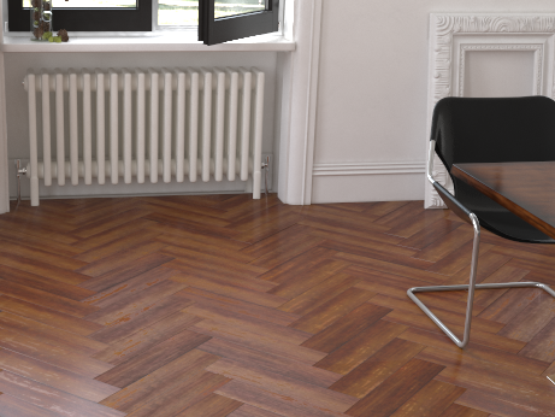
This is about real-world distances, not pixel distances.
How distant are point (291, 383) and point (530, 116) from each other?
1.64m

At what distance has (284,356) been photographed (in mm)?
4043

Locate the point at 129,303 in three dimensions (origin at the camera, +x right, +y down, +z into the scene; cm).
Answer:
(-63, 40, 448)

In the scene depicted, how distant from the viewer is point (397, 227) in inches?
224

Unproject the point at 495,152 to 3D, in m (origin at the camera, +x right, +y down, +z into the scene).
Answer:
(0.91, -0.23, 4.56)

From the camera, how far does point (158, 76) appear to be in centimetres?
576

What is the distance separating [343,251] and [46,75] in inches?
72.0

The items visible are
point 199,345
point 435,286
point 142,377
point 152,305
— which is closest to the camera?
point 142,377

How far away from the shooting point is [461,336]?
4307 millimetres

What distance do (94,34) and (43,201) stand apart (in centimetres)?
96

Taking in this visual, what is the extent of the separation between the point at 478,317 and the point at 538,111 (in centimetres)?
91

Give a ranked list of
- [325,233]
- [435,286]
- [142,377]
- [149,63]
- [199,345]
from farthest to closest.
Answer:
[149,63], [325,233], [435,286], [199,345], [142,377]

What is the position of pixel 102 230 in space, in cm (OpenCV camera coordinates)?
(-89, 11, 541)

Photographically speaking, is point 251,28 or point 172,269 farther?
point 251,28

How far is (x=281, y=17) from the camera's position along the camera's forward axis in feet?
19.6

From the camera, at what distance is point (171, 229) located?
18.0ft

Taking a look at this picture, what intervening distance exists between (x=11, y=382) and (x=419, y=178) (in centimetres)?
312

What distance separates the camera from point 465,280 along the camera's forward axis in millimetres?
4947

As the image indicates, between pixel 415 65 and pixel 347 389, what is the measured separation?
266 cm

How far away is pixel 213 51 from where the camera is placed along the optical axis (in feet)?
19.2

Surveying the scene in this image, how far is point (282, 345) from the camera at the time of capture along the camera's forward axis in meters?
4.14

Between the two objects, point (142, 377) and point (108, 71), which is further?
point (108, 71)
